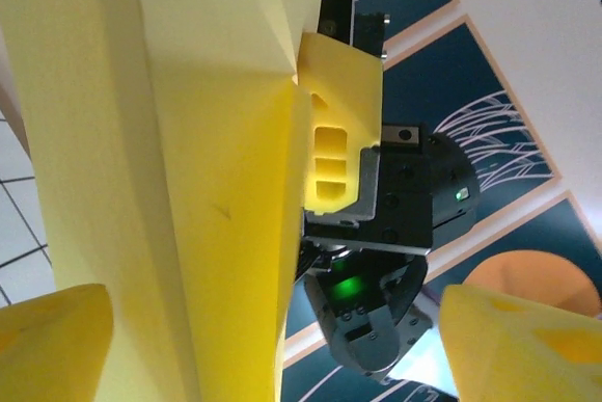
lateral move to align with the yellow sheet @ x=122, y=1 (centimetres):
3 to the left
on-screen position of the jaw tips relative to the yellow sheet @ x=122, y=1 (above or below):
below
